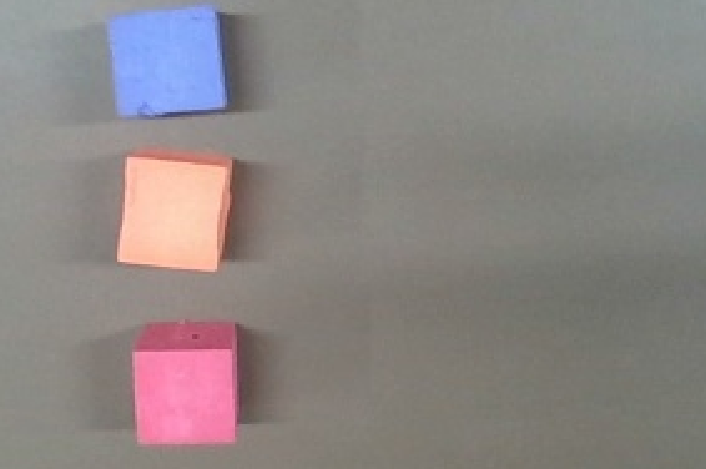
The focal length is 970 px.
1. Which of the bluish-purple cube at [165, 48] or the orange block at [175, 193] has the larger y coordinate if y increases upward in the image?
The bluish-purple cube
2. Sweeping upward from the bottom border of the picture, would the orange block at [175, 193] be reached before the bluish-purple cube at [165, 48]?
Yes
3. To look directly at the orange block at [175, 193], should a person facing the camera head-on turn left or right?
Right
